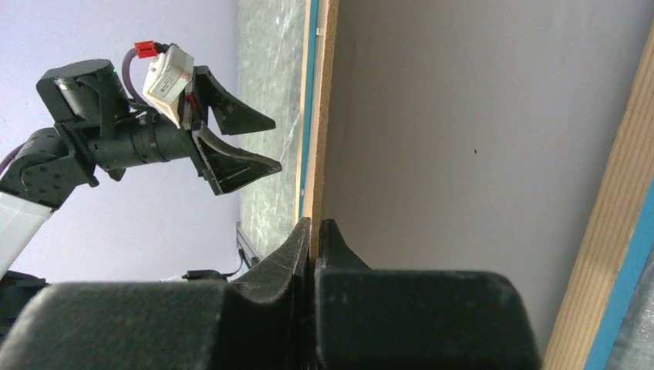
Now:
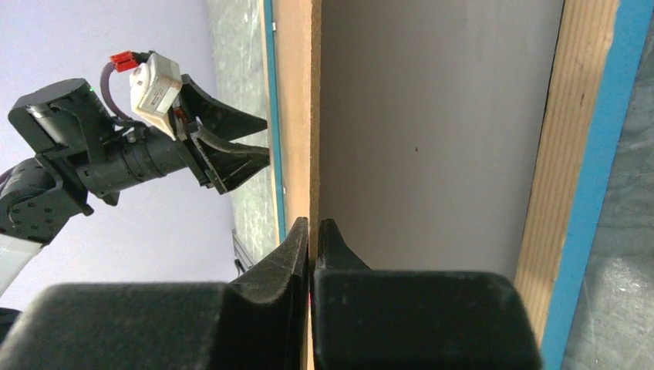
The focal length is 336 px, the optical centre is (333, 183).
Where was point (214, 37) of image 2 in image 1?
[241, 37]
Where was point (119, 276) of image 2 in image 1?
[124, 255]
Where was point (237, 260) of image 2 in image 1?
[241, 250]
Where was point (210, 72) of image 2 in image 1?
[233, 70]
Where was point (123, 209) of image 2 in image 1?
[135, 191]
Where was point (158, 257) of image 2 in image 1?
[163, 241]
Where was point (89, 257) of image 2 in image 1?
[98, 234]
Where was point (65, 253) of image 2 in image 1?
[76, 227]
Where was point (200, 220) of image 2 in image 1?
[207, 210]
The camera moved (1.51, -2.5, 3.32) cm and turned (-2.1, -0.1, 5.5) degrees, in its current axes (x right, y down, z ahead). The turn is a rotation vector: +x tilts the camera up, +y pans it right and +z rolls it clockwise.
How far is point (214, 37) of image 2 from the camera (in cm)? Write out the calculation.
Match in image 1: (241, 37)
Lens distortion: small
With the camera's turn undone = (241, 37) rotated by (2.1, 0.1, -5.5) degrees = (226, 32)
Parallax in x = 226 - 214 = 12 px
Pixels from centre = 226 - 333 = -107 px
Depth = (focal length × move right - pixels from centre × move ahead) / parallax = (336 × 1.51 - (-107) × 3.32) / 12 = (507.36 - (-355.24)) / 12 = 862.6 / 12 = 71.9 cm
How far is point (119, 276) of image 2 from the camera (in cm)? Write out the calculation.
Match in image 1: (124, 255)
Lens distortion: small
With the camera's turn undone = (124, 255) rotated by (2.1, 0.1, -5.5) degrees = (134, 262)
Parallax in x = 134 - 119 = 15 px
Pixels from centre = 134 - 333 = -199 px
Depth = (focal length × move right - pixels from centre × move ahead) / parallax = (336 × 1.51 - (-199) × 3.32) / 15 = (507.36 - (-660.68)) / 15 = 1168.04 / 15 = 77.9 cm
